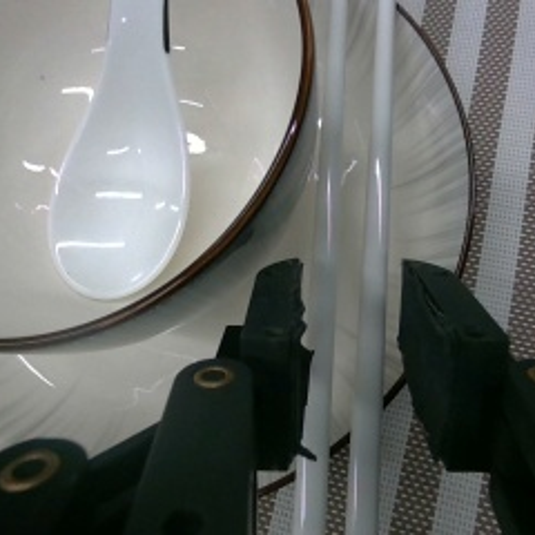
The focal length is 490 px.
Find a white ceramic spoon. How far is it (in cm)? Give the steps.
Location: (121, 192)
Opposite edges: (91, 297), (167, 52)
Span in pixels = √((167 - 91)² + (297 - 52)²) = 257 px
Physical span ≈ 6.9 cm
Distance = focal length × physical span / span in pixels = 490 × 6.9 / 257 = 13.2 cm
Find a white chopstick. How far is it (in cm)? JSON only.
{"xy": [366, 402], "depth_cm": 10.6}
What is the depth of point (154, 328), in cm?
9.7
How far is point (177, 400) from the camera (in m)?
0.065
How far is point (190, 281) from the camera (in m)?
0.086
